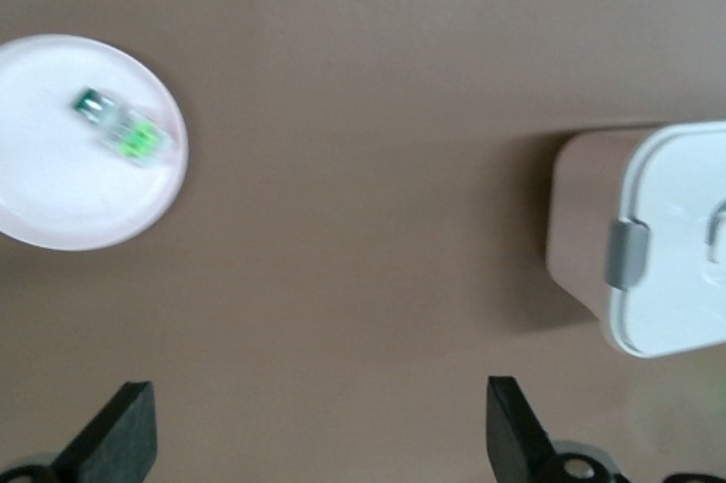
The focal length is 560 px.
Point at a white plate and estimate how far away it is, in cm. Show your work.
Location: (29, 165)
Opposite edges: (63, 35), (63, 249)
Apparent size = 249 - 35 = 214 px
Physical size: about 18.4 cm
Depth = focal length * physical size / apparent size = 560 * 18.4 / 214 = 48.1 cm
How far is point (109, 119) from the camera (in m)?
0.47
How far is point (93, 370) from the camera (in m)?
0.53
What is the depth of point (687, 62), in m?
0.68
